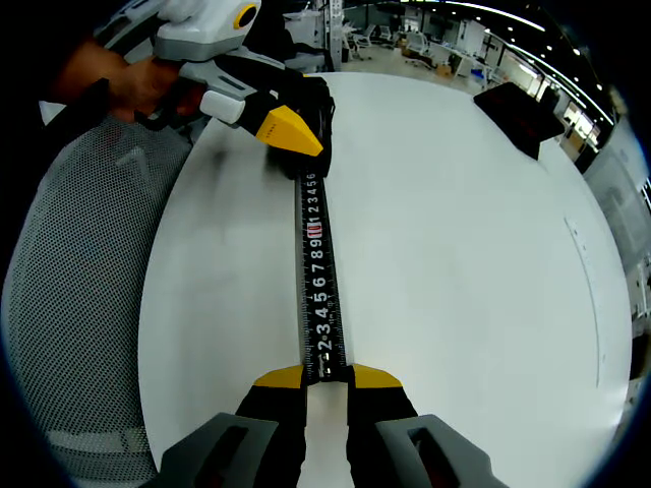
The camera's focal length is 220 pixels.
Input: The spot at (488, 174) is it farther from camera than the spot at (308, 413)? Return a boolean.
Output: True
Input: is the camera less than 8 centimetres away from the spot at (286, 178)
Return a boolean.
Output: False
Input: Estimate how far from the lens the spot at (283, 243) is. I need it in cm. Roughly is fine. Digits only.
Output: 16
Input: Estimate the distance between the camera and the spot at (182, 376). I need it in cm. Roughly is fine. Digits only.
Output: 12
